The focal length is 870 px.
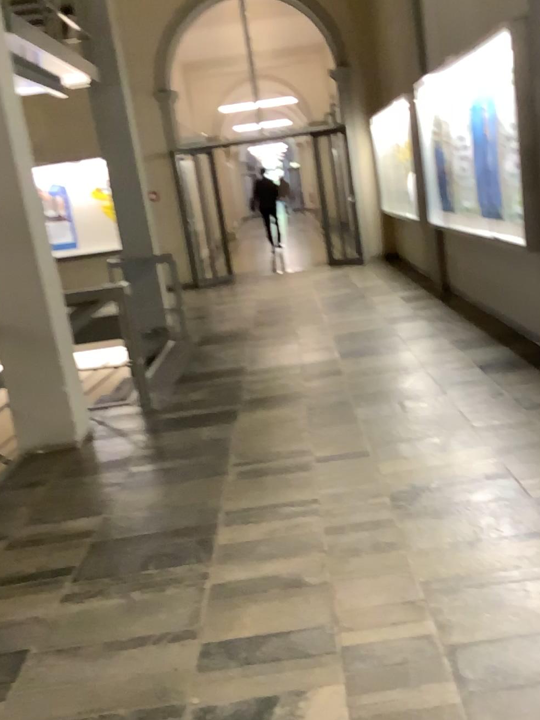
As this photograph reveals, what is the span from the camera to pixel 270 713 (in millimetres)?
2355

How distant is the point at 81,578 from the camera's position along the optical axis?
3.47 m

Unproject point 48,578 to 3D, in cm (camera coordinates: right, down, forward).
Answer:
(-89, 88, 352)

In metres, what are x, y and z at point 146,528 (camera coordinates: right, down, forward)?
(-0.55, 0.76, 3.89)

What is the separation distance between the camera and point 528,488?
367 centimetres

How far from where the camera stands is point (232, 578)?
3.26 metres

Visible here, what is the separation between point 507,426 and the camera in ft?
14.9

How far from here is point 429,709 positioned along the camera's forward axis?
7.40ft

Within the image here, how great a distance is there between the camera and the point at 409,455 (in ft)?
14.2

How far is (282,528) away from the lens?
3665mm

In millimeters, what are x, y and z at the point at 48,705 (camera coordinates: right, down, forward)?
(-661, 1033, 2584)

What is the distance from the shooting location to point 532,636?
8.29 feet
